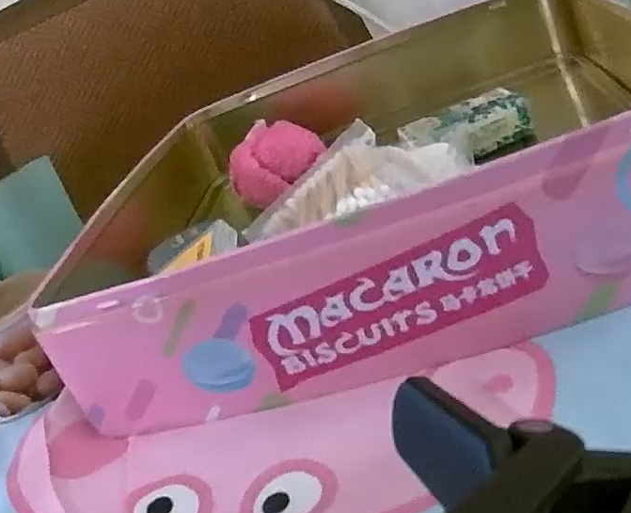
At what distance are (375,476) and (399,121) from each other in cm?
35.3

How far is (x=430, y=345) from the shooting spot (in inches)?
10.01

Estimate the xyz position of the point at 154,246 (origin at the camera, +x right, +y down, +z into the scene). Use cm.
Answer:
(-9.7, -0.6, 41.7)

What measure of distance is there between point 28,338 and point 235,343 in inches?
5.68

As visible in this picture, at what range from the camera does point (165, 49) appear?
57.4cm

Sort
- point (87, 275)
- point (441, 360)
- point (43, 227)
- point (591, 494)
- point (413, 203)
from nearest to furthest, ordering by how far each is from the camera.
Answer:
point (591, 494), point (413, 203), point (441, 360), point (87, 275), point (43, 227)

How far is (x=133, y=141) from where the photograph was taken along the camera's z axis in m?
0.583

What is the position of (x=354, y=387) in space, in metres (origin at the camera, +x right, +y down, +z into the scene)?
(0.016, 0.050, 0.266)

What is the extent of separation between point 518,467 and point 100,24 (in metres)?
0.558

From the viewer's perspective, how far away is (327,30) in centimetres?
62.1

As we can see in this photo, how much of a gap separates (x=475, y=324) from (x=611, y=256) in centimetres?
5.5

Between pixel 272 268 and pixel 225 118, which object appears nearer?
pixel 272 268

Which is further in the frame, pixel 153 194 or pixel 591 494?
pixel 153 194

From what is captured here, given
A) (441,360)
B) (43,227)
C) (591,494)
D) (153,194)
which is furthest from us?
(43,227)

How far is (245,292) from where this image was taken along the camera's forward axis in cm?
25.0

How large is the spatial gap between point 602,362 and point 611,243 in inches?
1.60

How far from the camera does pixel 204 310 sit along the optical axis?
255 mm

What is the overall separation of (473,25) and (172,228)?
0.860 feet

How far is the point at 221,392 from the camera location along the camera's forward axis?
0.896 feet

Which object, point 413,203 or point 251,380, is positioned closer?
point 413,203

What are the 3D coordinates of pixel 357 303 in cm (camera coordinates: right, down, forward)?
(1.5, 1.7, 24.8)

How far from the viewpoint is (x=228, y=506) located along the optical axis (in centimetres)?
23.1

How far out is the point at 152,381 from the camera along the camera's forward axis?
275mm
